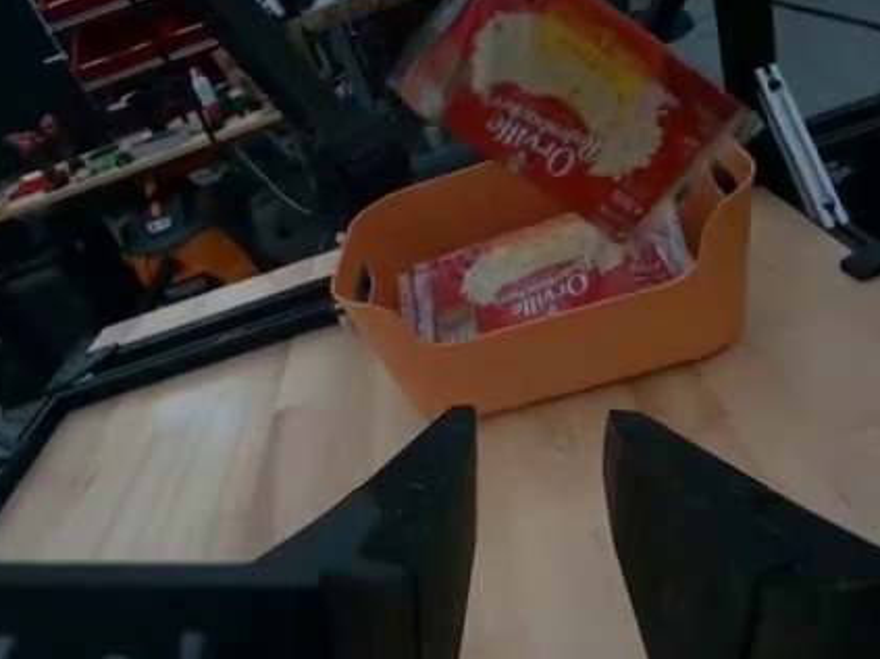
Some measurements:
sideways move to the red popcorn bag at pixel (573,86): right 3.2cm
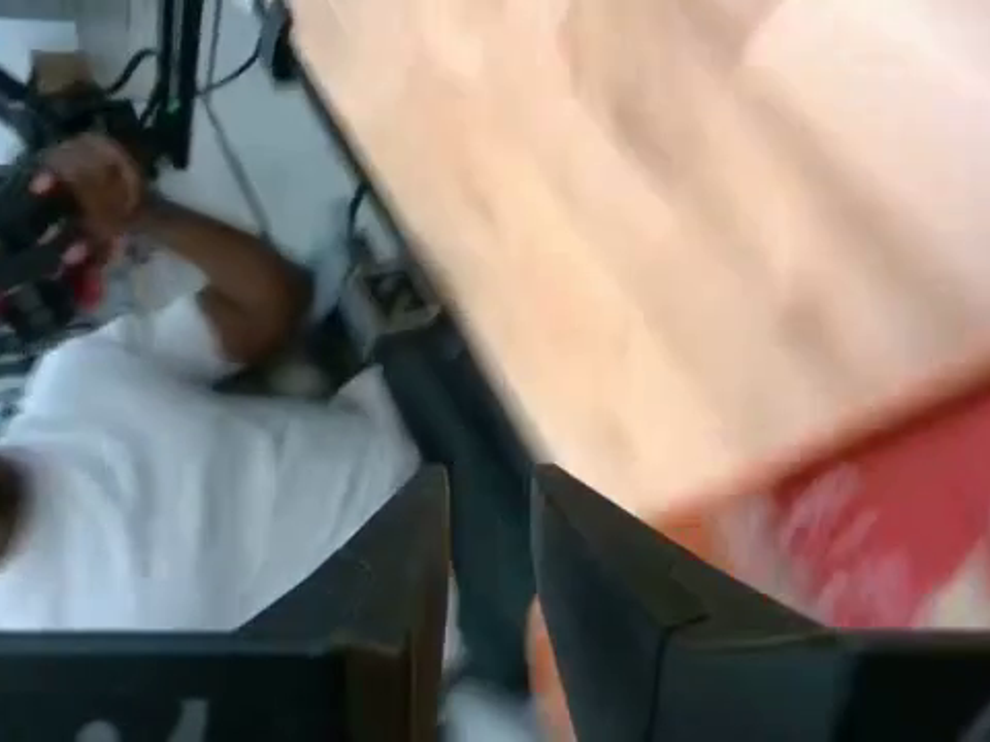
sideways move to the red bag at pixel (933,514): right 10.1cm
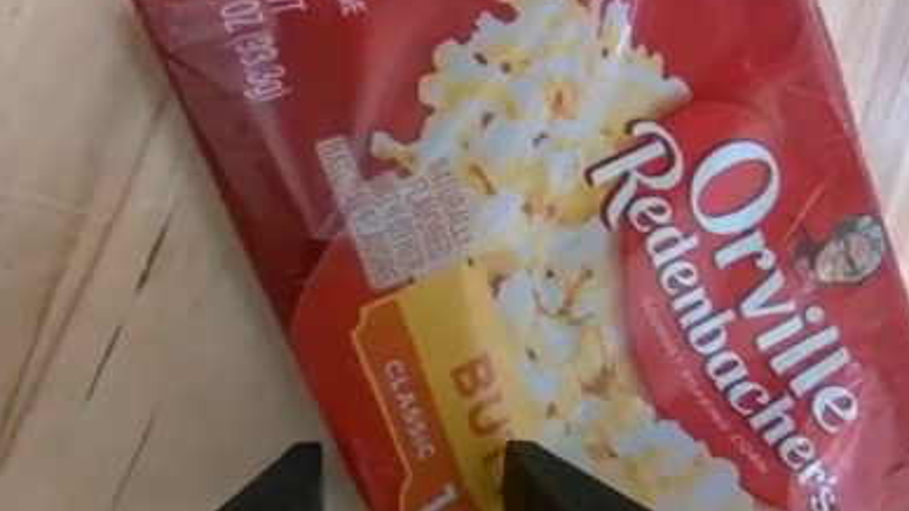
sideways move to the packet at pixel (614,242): right 2.9cm
